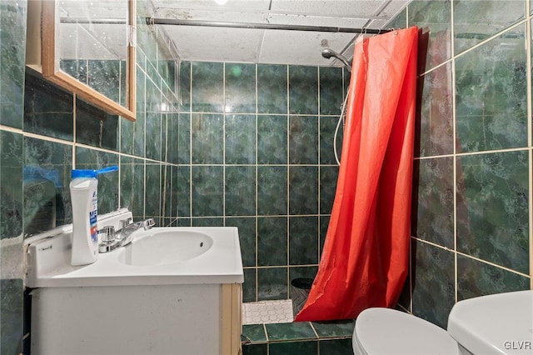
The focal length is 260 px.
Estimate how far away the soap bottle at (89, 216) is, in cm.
65.8
